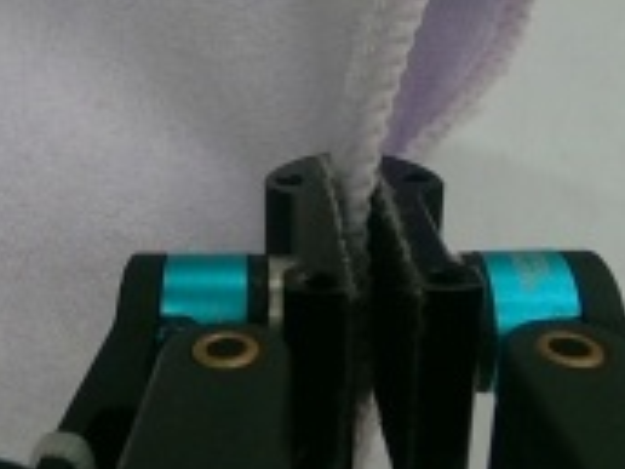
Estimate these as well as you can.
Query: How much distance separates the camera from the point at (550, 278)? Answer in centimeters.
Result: approx. 8.2 cm
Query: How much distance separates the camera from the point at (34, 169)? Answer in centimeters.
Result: approx. 17.1 cm
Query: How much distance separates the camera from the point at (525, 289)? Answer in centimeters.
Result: approx. 8.1 cm
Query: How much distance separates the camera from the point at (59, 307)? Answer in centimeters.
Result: approx. 16.0 cm
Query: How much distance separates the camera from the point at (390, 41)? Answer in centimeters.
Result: approx. 10.8 cm
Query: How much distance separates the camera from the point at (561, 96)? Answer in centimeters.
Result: approx. 21.7 cm
